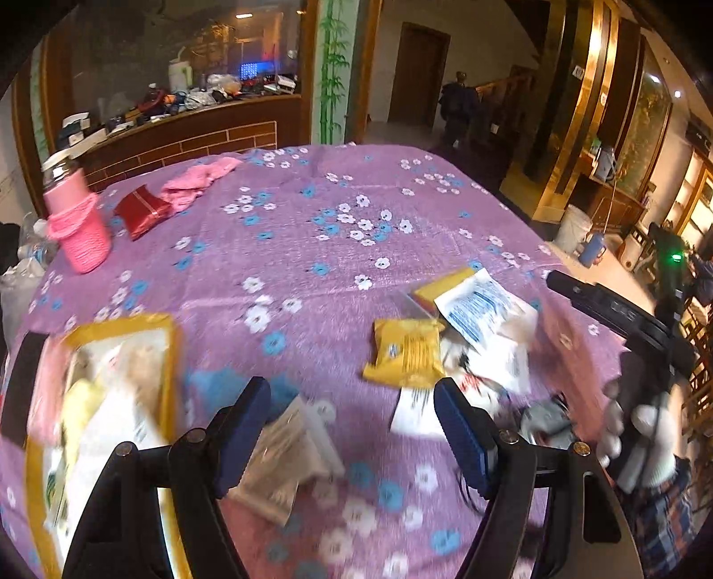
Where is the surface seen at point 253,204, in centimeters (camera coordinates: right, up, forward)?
(-15.1, 15.9, 38.1)

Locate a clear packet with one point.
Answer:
(285,463)

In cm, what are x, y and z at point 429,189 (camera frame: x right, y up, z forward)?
(14.6, 22.2, 46.9)

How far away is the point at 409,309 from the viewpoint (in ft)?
0.888

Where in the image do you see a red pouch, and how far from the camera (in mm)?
[143, 214], 318 mm

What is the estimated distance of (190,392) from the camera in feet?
0.612

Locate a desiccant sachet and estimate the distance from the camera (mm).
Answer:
[481, 307], 233 mm

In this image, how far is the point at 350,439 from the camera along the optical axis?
0.184 metres

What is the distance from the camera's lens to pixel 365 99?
95.4 cm

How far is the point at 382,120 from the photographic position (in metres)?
3.795

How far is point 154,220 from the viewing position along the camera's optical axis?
0.323 meters

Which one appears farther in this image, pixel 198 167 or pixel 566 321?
pixel 198 167

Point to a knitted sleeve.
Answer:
[80,223]

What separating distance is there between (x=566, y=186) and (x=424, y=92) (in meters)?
3.299

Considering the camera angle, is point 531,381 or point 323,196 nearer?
point 531,381

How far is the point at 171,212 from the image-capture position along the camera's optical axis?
0.346 m

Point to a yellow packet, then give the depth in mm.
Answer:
[408, 354], 199 mm

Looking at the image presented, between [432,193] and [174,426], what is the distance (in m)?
0.508

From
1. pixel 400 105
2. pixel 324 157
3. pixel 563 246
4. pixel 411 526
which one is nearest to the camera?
pixel 411 526

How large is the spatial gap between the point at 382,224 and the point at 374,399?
0.823ft

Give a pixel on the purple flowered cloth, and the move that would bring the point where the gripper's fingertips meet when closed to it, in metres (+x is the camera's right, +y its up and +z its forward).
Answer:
(312, 250), offset (-0.047, 0.103, 0.186)

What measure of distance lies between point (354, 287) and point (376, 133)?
12.527 ft

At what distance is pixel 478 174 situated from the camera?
2.296m
